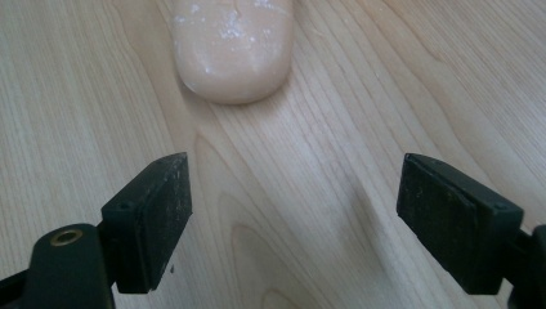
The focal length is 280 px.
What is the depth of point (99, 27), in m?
0.15
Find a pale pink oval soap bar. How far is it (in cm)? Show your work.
Pixel: (233, 35)
Endpoints: (175, 52), (291, 52)
Apparent size = 291 - 175 = 116 px
Actual size: about 5.2 cm
Depth = focal length * actual size / apparent size = 280 * 5.2 / 116 = 12.6 cm
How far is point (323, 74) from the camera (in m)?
0.14
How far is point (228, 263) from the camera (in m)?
0.12
